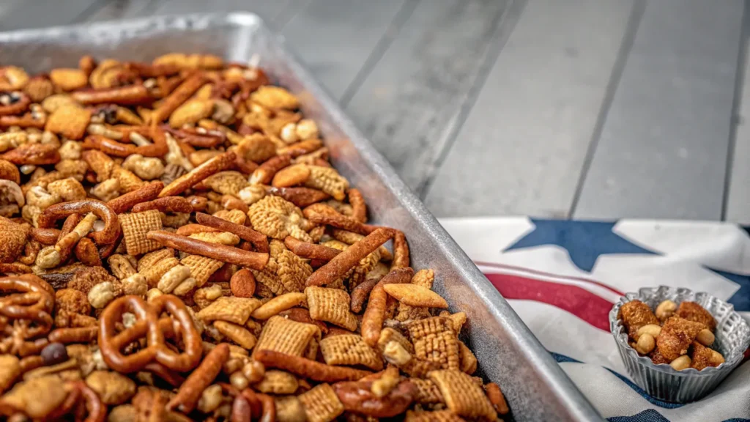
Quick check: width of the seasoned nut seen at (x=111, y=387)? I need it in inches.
0.5 in.

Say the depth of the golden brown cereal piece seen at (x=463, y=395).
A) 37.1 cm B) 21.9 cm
A

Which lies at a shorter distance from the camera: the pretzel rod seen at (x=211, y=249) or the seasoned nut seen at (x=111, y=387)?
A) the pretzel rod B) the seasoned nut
B

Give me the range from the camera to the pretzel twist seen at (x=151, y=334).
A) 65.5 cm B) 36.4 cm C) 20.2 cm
B

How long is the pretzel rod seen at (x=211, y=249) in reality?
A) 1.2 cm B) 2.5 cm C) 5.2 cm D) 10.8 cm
C

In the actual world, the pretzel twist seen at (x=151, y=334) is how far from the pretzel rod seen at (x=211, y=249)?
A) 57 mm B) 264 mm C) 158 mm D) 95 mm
A

